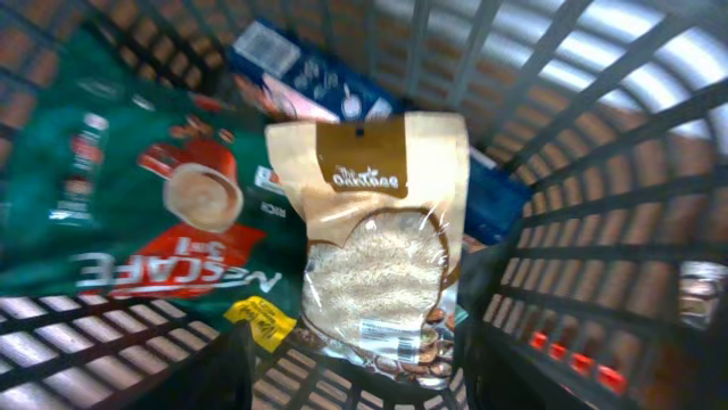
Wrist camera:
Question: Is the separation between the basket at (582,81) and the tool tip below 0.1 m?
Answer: no

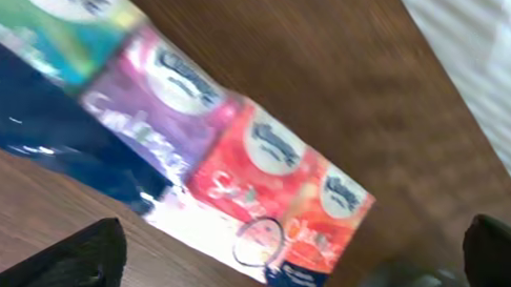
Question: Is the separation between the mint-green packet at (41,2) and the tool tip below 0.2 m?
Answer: yes

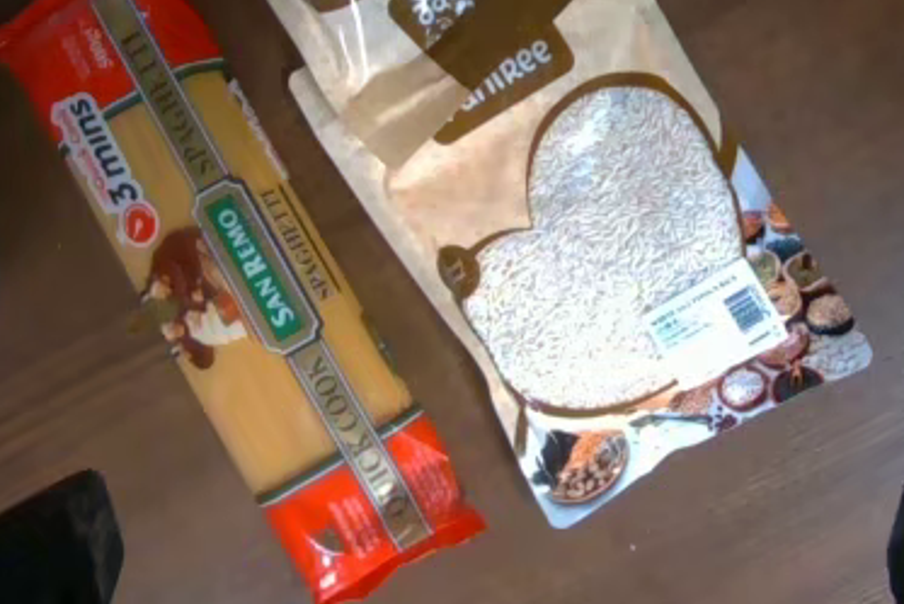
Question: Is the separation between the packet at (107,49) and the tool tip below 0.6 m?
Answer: yes

